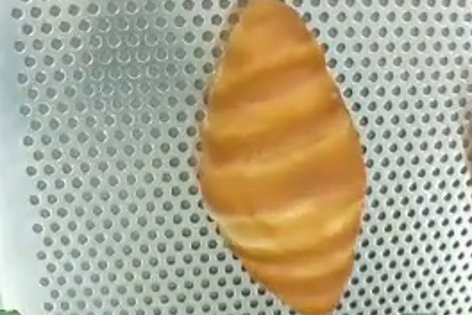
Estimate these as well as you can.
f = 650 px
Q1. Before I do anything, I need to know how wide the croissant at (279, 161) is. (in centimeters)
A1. 6.6 centimeters

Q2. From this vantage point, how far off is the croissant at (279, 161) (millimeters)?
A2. 251 millimeters

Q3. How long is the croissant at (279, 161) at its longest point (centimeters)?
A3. 13.0 centimeters

